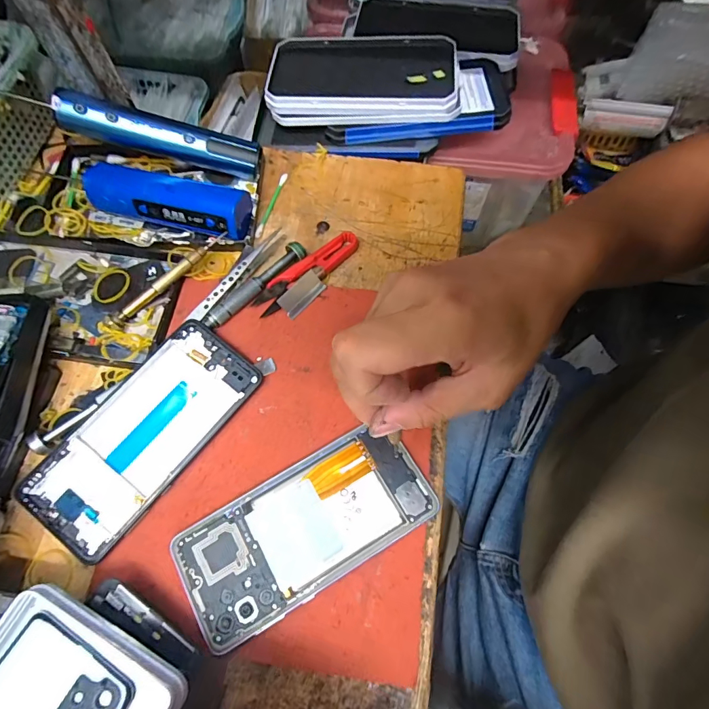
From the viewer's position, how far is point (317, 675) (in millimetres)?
237

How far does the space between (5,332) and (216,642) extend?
223 millimetres

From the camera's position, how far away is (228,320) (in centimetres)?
31.9

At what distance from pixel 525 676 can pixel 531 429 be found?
217mm

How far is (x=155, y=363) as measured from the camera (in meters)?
0.293

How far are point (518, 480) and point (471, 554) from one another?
0.105 m

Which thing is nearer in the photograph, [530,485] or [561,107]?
[530,485]

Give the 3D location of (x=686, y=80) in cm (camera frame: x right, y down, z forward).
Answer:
(36.7, -30.2, 47.6)

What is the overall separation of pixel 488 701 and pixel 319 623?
0.827 ft

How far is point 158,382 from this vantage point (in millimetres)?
290

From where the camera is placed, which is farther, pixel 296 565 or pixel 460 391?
pixel 296 565

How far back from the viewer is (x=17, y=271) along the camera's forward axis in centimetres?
33.4

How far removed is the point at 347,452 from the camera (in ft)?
0.902

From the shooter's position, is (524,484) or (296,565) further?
(524,484)

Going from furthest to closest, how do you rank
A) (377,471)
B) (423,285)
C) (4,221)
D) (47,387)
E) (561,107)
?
(561,107)
(4,221)
(47,387)
(377,471)
(423,285)

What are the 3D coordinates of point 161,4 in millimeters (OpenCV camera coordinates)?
(-280, -505, 619)

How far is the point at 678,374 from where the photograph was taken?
28.7cm

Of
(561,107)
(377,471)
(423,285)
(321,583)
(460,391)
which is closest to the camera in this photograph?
(423,285)

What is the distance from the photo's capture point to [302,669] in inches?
9.39

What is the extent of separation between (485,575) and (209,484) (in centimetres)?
28.6

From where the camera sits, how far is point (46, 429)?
28.8 centimetres

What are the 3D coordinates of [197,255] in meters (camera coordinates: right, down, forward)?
(-0.121, -0.076, 0.323)

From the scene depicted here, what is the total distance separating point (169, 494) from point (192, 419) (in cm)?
5.1
